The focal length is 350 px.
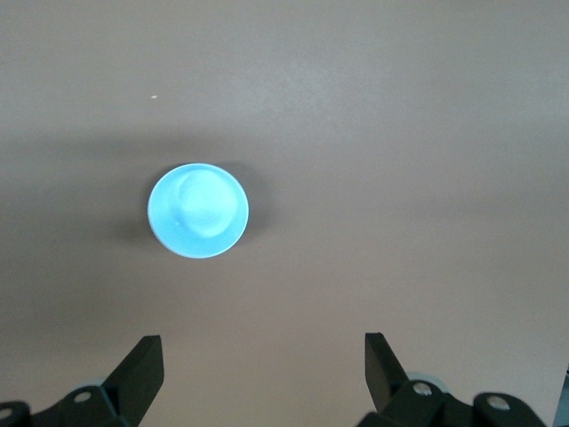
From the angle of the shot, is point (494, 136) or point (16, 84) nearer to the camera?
point (16, 84)

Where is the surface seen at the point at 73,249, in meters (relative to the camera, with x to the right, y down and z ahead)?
(-0.275, 0.045, 0.440)

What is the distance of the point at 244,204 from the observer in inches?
16.98

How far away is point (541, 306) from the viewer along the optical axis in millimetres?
580

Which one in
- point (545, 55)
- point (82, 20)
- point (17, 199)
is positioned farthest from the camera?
point (545, 55)

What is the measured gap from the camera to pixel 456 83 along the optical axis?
45.9 cm

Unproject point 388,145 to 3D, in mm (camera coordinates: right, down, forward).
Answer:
(139, -95, 468)

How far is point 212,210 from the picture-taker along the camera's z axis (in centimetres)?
44.9

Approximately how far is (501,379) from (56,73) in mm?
820

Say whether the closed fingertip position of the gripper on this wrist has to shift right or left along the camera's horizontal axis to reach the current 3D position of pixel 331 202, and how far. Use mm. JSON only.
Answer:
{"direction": "right", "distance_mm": 72}

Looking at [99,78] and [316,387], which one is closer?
[99,78]

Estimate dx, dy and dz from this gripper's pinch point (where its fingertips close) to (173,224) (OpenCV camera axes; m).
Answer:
(-0.135, -0.047, 0.279)

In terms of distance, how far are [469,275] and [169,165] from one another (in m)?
0.48

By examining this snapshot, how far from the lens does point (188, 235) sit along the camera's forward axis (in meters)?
0.45

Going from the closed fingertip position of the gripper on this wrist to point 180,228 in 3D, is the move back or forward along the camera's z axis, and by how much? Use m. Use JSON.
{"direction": "forward", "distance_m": 0.283}

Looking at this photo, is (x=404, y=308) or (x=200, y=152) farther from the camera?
(x=404, y=308)

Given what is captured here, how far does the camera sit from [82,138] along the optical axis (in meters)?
0.41

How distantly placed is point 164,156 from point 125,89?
0.287 feet

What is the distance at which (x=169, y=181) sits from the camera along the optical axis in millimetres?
419

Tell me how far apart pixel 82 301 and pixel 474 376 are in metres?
0.64

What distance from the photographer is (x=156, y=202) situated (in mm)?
421

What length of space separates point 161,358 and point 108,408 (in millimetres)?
50

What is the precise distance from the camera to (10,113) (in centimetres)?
39.2

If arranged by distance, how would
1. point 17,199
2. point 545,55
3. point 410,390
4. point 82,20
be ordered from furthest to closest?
point 545,55 → point 17,199 → point 82,20 → point 410,390

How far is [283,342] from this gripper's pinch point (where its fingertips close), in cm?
38.1

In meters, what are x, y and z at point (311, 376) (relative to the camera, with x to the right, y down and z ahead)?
(0.040, 0.257, 0.544)

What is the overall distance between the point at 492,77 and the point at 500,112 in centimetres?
5.0
